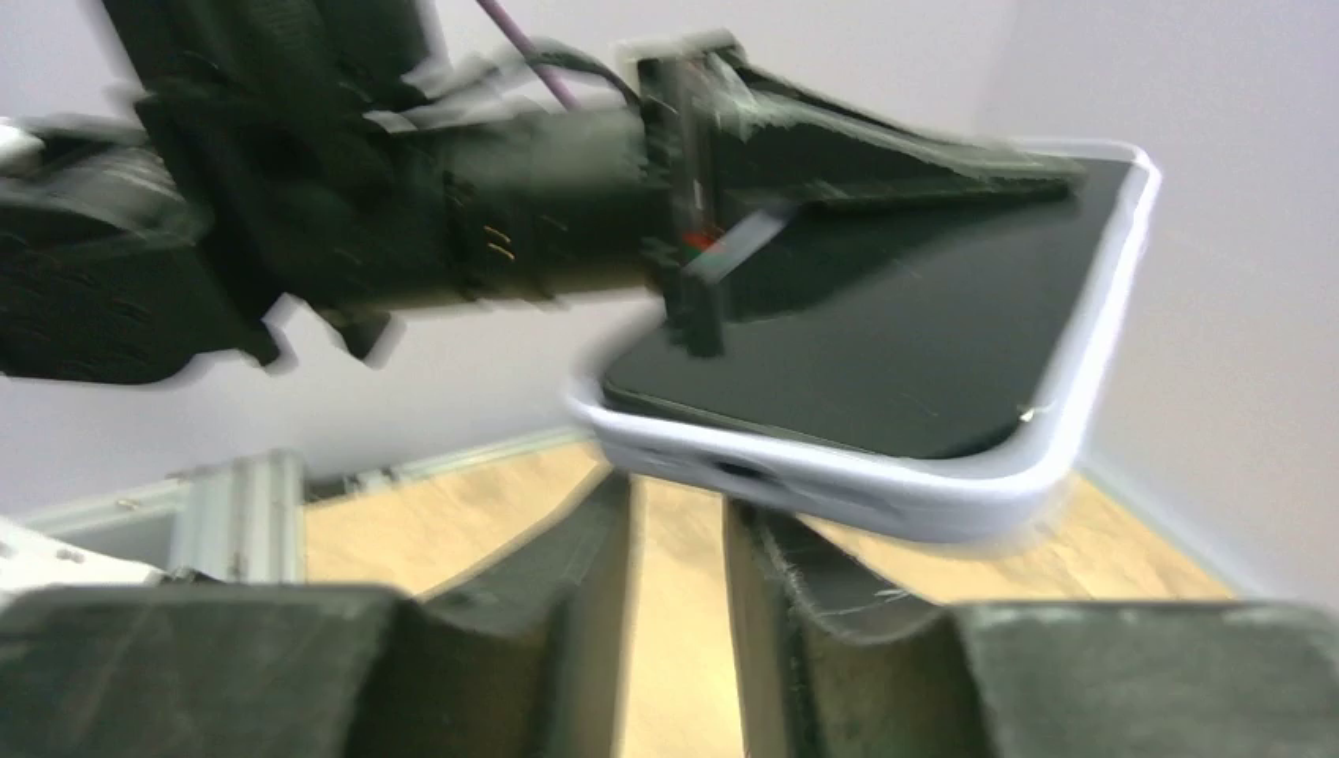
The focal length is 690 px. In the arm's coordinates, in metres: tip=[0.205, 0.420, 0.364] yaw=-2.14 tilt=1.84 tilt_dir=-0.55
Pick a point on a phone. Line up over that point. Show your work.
Phone: pixel (885, 409)
Going straight down, the gripper lands at: (673, 509)
Error right in the picture ~ 0.027 m
Error up in the picture ~ -0.034 m, after correcting for the viewing angle (in raw pixels, the point is above the landing spot)
Picture right, in the arm's axes = (cos(yaw), sin(yaw)) = (cos(-2.14), sin(-2.14)) = (-0.539, -0.842)
Picture up, in the arm's axes = (-sin(yaw), cos(yaw)) = (0.842, -0.539)
Move = error right * picture right + error up * picture up = 0.027 * (-0.539, -0.842) + (-0.034) * (0.842, -0.539) = (-0.043, -0.004) m
Goal = tip + move = (0.205, 0.420) + (-0.043, -0.004) = (0.162, 0.416) m
Length of the move = sqrt((-0.043)**2 + (-0.004)**2) = 0.043 m
Lined up to begin with (within 0.02 m)? 0.043 >= 0.02, so no
